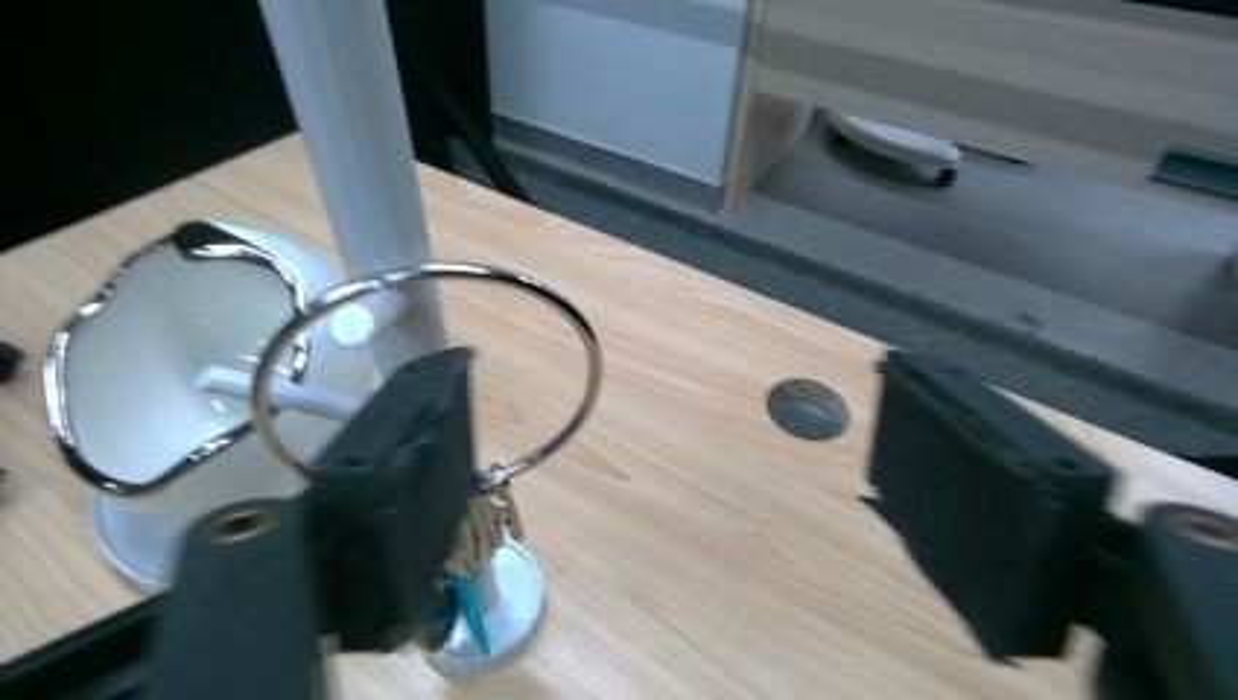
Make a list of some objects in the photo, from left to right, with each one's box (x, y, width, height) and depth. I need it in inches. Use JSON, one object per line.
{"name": "white pole", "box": [196, 365, 166, 55], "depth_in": 6.3}
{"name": "white pole", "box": [260, 0, 187, 373], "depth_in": 4.3}

